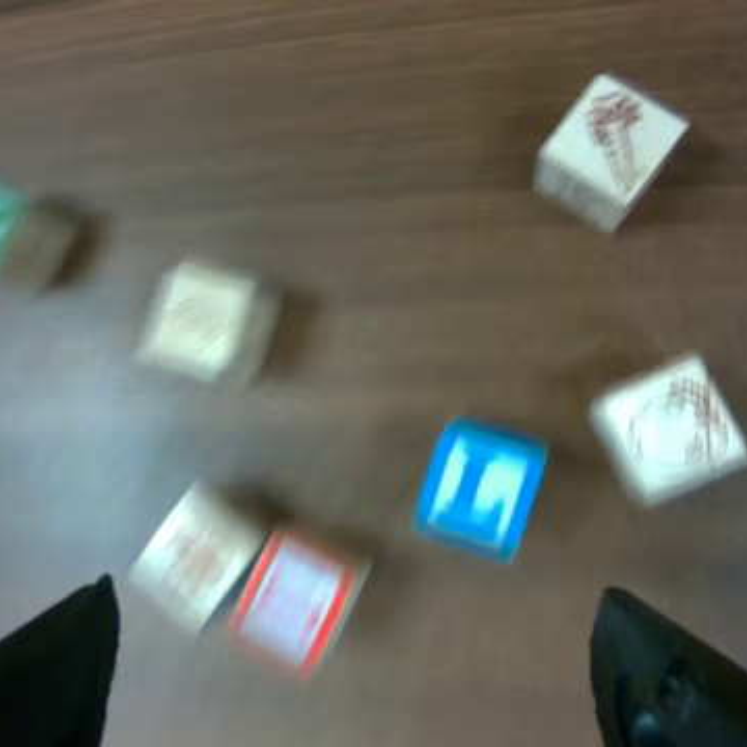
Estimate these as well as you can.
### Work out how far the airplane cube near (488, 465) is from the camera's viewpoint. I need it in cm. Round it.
Approximately 19 centimeters

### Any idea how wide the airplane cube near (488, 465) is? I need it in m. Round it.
Approximately 0.03 meters

